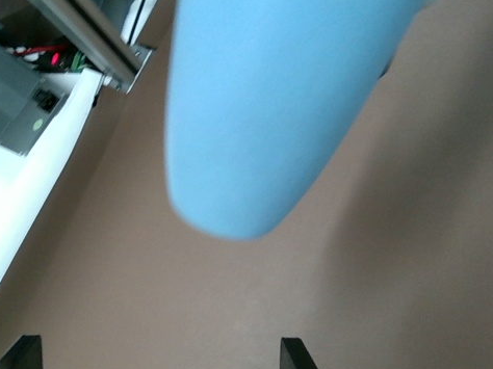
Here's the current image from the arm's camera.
how far should the hand go to the side and up or down to be in front of the light-blue cup at pixel column 287, row 35
[a] 1.7 inches left; 4.6 inches down
[b] 1.7 inches right; 4.6 inches down
[c] 1.7 inches right; 4.6 inches up
[d] 1.7 inches left; 4.6 inches up
[c] 1.7 inches right; 4.6 inches up
